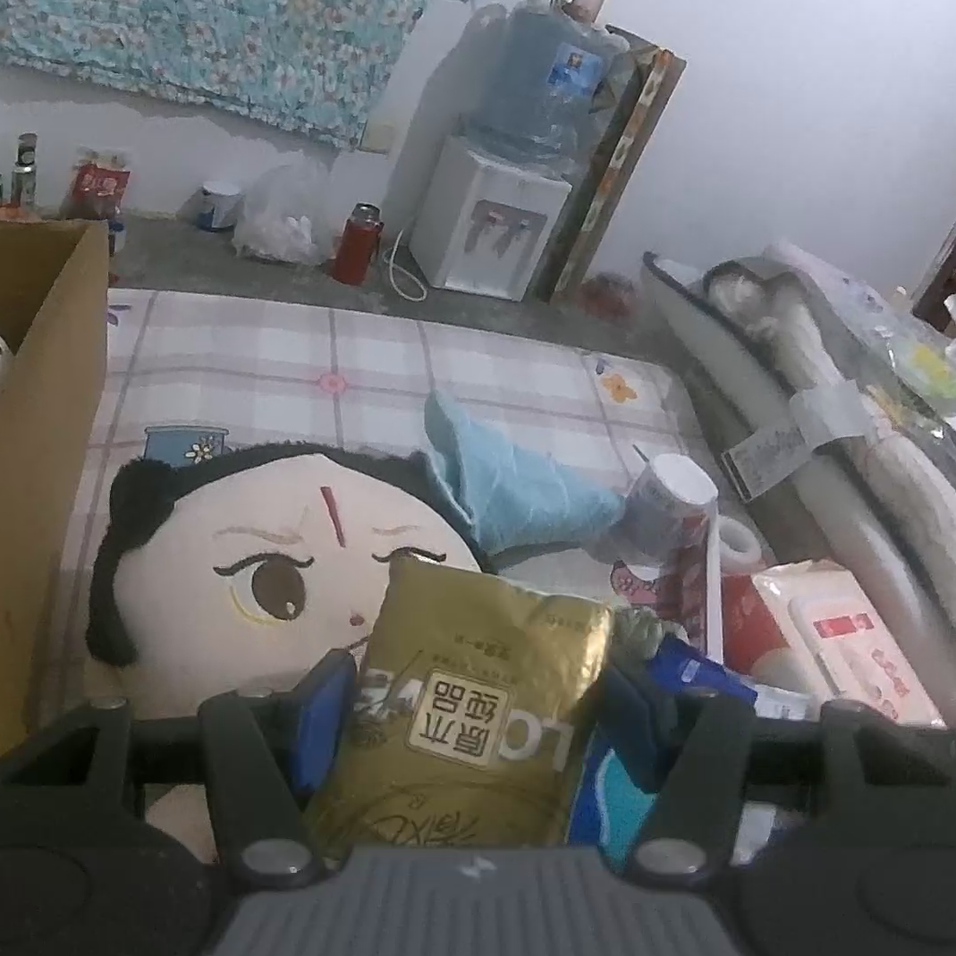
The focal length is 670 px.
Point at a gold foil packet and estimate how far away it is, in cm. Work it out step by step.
Position in the image: (470, 722)
Edge pixels: (357, 702), (581, 758)
Apparent size = √((581 − 357)² + (758 − 702)²) = 231 px
Physical size ≈ 4.5 cm
Depth = focal length × physical size ÷ apparent size = 670 × 4.5 ÷ 231 = 13.1 cm
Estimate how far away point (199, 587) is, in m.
0.20
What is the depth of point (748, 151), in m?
1.74
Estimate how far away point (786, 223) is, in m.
1.96
